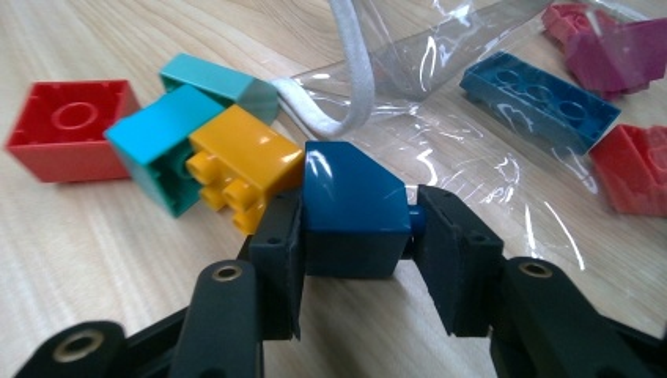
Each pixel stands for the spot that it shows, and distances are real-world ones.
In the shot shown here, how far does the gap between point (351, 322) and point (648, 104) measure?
203 mm

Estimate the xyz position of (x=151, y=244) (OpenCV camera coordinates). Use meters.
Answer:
(-0.062, 0.019, 0.116)

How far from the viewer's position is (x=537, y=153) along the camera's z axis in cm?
15.6

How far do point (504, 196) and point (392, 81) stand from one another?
0.255 ft

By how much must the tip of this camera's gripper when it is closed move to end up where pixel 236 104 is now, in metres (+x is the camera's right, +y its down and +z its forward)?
(-0.042, -0.036, 0.005)

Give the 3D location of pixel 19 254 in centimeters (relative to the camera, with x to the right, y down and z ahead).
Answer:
(-10.1, 2.1, 11.0)

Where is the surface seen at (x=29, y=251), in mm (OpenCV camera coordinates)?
(-99, 20, 111)

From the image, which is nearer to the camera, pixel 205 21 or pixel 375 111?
pixel 375 111

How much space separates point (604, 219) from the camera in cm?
13.9

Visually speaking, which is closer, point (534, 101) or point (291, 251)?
point (291, 251)

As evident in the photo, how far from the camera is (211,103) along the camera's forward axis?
114 mm

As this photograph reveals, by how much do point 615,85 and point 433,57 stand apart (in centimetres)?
9.1

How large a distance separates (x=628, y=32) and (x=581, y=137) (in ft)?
0.193

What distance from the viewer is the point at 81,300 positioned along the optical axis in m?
0.104

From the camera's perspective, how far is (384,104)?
0.163 m

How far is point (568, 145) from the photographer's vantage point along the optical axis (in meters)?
0.158

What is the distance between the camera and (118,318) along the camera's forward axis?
10.2cm

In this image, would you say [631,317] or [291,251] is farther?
[631,317]

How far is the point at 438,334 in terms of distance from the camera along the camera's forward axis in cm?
10.9

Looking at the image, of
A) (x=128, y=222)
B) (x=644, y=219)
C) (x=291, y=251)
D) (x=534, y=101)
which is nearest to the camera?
(x=291, y=251)

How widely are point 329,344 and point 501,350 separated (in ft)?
0.173

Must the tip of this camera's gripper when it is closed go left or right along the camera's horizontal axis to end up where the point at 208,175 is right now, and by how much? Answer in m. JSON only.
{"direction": "left", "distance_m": 0.047}

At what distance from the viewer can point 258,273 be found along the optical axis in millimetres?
69

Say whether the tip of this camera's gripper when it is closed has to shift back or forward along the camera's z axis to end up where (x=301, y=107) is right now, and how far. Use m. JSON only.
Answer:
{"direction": "forward", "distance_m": 0.033}

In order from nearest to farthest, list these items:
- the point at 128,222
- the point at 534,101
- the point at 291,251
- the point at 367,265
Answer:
1. the point at 291,251
2. the point at 367,265
3. the point at 128,222
4. the point at 534,101

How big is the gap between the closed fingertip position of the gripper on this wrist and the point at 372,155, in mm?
41

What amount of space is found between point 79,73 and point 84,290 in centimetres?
10.9
